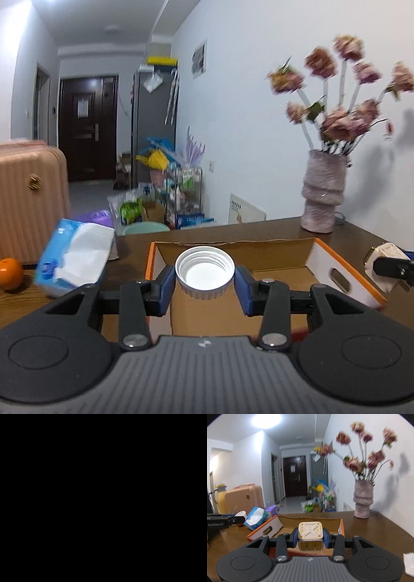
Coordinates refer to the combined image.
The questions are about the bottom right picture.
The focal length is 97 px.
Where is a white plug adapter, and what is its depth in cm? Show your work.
Pixel: (310, 531)
Opposite edges: (310, 521), (311, 551)
Apparent size = sqrt((311 - 310)**2 + (551 - 521)**2) = 30 px
Real size ~ 4.4 cm
Depth = focal length * real size / apparent size = 97 * 4.4 / 30 = 14.2 cm
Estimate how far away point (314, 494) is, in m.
3.150
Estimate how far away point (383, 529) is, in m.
0.393
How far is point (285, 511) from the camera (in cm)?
301.0
